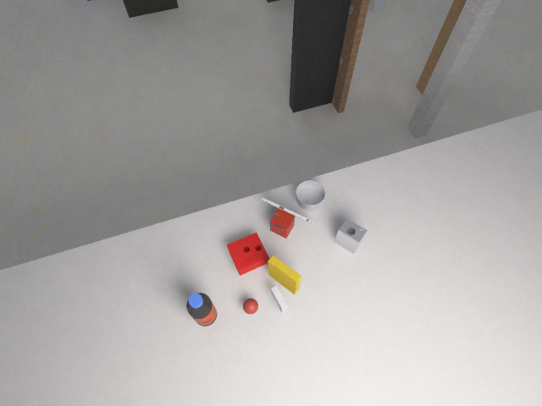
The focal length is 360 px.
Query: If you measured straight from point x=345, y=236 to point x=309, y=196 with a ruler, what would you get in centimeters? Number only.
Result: 19.2
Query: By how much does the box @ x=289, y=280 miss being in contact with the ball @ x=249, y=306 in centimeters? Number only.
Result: 7.8
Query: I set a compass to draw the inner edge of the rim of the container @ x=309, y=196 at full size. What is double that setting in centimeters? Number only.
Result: 8.4
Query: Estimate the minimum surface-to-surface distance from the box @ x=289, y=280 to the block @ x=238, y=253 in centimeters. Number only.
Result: 2.3
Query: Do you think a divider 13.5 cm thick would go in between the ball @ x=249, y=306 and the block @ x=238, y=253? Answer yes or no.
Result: no
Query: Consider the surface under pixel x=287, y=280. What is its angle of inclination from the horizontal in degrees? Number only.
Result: 89
